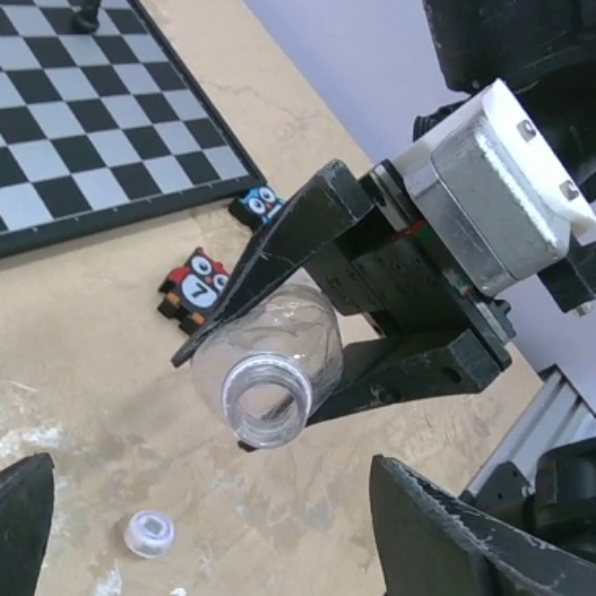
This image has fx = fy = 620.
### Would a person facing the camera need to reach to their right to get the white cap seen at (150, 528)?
yes

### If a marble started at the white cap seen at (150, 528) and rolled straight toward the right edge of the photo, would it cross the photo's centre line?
yes

